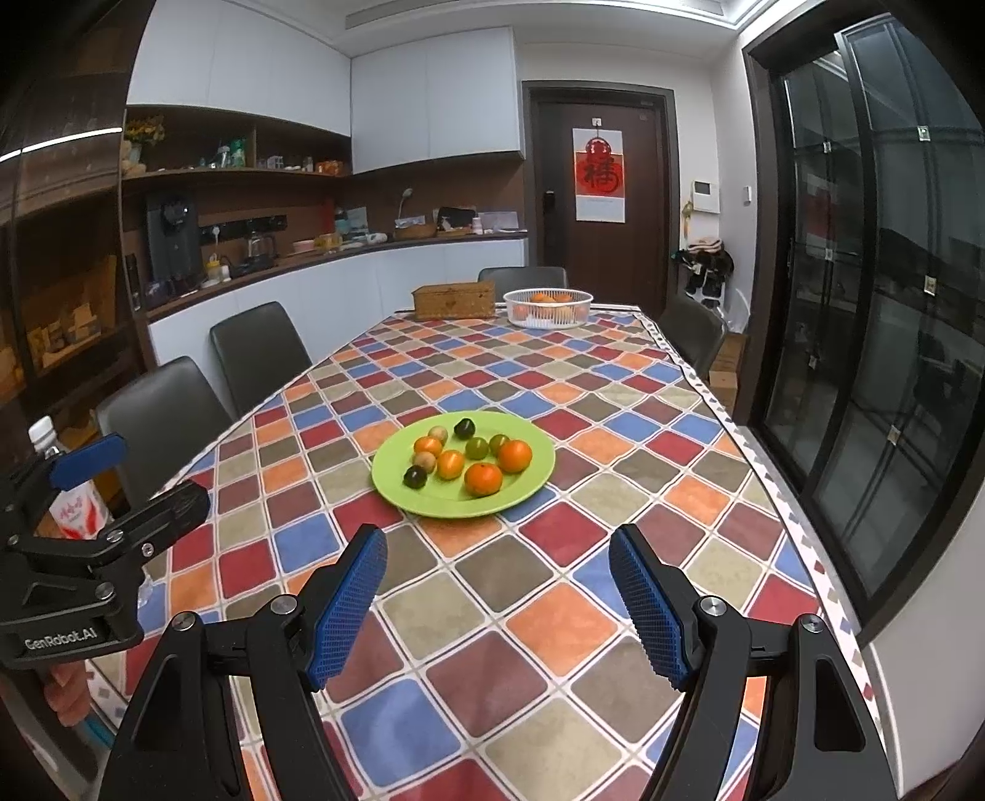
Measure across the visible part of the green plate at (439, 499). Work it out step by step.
Physical size ≈ 21.6 cm
Opposite edges: (372, 474), (554, 455)
Size in the image = √((554 - 372)² + (474 - 455)²) = 183 px
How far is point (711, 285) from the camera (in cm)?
187.8
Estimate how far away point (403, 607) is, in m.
0.289
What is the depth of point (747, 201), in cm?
146.4
